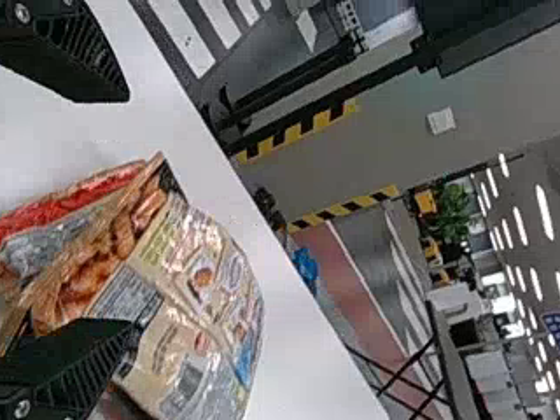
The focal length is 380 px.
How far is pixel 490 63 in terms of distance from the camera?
1897 mm

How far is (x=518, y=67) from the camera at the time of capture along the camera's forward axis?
1885 millimetres

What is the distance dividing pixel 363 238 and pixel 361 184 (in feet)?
7.836

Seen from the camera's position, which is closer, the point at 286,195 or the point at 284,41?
the point at 286,195

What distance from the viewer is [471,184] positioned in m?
8.523

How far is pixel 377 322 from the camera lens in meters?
4.013

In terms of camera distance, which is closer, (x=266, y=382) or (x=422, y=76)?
(x=266, y=382)

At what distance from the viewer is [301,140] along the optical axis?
2.272 meters

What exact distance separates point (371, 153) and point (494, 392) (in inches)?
323.13

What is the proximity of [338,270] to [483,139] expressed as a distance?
175.1 centimetres

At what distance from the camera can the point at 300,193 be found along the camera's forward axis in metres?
2.472

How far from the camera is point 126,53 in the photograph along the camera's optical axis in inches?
17.45

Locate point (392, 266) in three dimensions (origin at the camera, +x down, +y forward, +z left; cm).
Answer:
(86.5, 581.5, -170.9)

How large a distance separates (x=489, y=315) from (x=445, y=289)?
4.053 ft

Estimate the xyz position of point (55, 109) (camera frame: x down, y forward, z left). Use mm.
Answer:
(-90, 332, 201)

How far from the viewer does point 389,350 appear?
13.927ft

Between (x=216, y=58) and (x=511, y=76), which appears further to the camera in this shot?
(x=216, y=58)
